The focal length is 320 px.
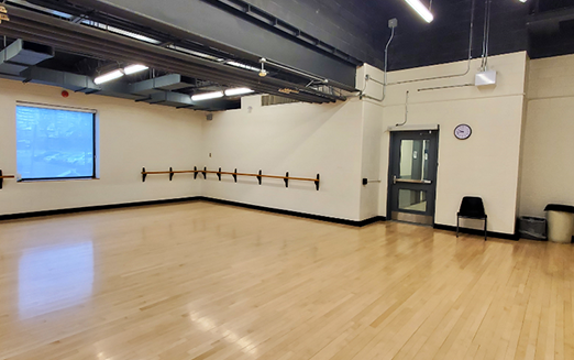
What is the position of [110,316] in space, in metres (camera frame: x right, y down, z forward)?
(-1.61, 1.23, 2.83)

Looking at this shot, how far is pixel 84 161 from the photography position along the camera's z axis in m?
7.60

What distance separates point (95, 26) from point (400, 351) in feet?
13.0

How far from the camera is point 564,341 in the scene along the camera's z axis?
2.88m

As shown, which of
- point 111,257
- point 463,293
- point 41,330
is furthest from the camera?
point 111,257

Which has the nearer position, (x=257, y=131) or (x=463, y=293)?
(x=463, y=293)

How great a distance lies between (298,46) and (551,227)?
18.2ft

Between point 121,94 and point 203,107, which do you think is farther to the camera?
point 203,107

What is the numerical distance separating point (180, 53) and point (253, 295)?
113 inches

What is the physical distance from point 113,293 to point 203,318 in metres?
1.16

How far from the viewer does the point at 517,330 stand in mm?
3005

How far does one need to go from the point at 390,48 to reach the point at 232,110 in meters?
4.45

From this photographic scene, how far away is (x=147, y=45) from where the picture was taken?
336cm

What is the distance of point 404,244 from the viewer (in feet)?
18.5

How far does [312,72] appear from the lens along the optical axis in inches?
202

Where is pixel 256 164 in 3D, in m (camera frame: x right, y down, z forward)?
(-0.86, -0.44, 8.64)

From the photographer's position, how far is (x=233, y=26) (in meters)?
3.59

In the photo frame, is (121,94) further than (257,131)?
No

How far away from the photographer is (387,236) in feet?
20.4

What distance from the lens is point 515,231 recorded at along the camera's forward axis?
6.33 meters

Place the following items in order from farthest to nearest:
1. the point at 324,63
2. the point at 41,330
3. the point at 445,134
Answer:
1. the point at 445,134
2. the point at 324,63
3. the point at 41,330

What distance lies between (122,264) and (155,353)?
219 cm

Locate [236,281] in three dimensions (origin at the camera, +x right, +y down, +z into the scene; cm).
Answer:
(-60, 118, 377)
